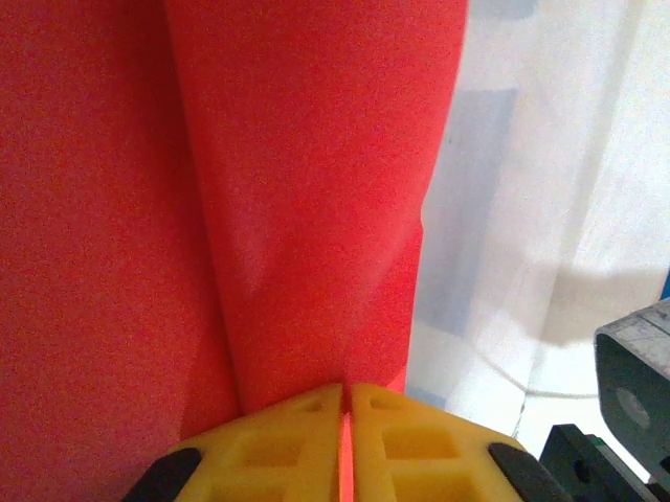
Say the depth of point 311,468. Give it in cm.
Roughly 5.8 centimeters from the viewpoint.
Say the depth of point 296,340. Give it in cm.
Roughly 8.6 centimeters from the viewpoint.
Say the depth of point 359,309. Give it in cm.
Roughly 9.3 centimeters from the viewpoint.
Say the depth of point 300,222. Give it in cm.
Roughly 7.9 centimeters from the viewpoint.
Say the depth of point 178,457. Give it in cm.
Roughly 6.1 centimeters from the viewpoint.
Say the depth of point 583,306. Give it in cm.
Roughly 60.7 centimeters from the viewpoint.
